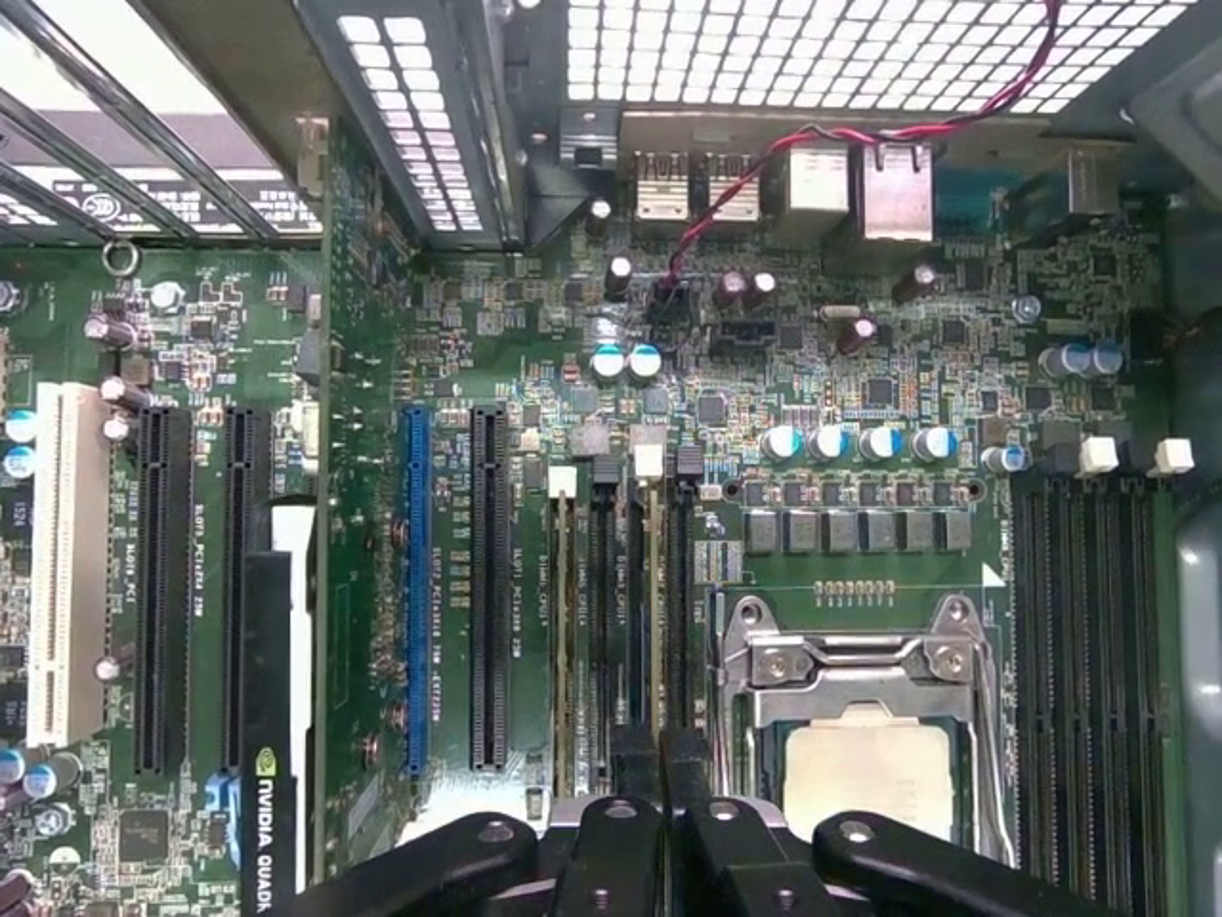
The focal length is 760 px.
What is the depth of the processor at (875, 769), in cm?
19.5
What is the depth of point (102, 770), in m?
0.188
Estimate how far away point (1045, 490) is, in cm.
19.9
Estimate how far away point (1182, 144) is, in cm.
15.7
